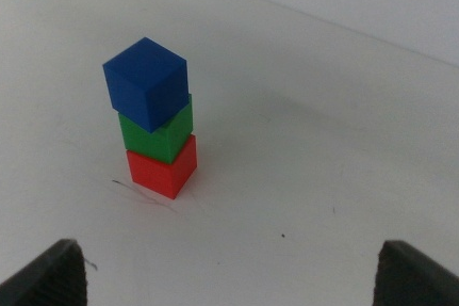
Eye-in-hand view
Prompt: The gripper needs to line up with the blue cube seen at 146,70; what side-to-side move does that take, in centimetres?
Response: left by 5.7 centimetres

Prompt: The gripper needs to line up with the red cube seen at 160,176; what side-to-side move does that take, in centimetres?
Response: left by 5.4 centimetres

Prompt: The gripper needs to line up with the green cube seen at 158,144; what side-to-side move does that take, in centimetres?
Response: left by 5.3 centimetres

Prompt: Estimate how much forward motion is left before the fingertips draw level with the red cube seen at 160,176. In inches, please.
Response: about 13.1 inches

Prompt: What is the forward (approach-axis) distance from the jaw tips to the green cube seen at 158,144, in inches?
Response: about 12.4 inches

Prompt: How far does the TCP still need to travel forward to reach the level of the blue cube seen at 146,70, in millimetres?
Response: about 290 millimetres

